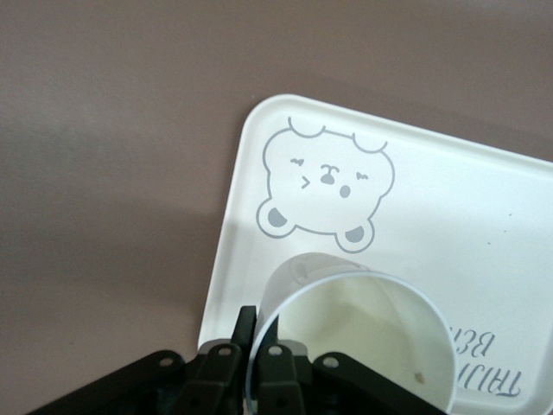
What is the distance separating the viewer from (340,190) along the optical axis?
0.256 metres

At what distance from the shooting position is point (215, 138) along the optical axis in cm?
24.6

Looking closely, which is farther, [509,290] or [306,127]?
[509,290]

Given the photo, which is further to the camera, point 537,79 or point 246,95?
point 537,79

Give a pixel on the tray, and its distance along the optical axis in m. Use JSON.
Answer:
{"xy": [467, 215], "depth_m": 0.270}

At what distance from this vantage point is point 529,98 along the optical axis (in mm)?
268

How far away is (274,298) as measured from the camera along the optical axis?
6.07 inches

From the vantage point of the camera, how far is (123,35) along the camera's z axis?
23.2 cm

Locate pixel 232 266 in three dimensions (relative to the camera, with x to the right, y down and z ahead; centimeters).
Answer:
(-3.5, 4.2, 25.2)

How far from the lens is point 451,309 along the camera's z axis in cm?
27.9

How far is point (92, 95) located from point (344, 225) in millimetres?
206

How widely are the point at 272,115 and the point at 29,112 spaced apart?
0.555 feet

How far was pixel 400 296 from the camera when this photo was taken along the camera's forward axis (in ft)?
0.531

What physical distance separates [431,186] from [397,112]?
0.209 ft

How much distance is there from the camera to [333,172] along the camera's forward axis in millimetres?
254

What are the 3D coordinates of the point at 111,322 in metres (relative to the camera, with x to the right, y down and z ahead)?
(-0.128, 0.084, 0.252)

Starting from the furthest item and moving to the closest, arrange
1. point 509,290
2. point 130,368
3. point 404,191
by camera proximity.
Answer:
point 509,290 → point 404,191 → point 130,368

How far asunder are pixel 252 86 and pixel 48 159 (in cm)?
15.4
